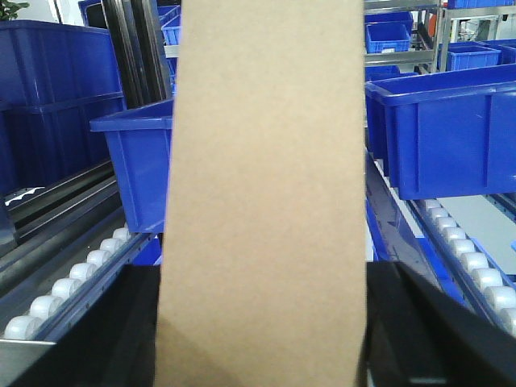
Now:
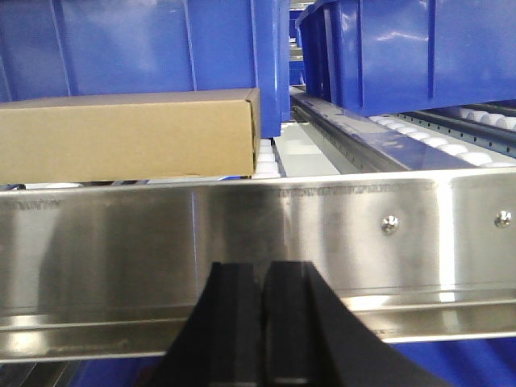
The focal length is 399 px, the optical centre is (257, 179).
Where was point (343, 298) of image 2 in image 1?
out of view
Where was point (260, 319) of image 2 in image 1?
on the gripper
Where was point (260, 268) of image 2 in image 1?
out of view
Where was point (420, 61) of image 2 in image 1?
[475, 155]
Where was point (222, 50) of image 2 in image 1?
hidden
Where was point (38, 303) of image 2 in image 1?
out of view
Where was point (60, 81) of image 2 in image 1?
hidden
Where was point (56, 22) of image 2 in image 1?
hidden
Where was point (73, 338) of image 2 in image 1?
out of view
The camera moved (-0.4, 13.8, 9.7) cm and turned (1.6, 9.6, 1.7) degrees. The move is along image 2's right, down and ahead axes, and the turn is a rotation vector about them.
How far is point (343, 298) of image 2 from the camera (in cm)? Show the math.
Match in image 1: out of view, so can't triangulate
Depth ≈ 20.9 cm
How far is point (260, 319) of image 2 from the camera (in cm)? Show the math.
Match in image 1: it moves with the camera, so can't triangulate
Depth ≈ 8.7 cm
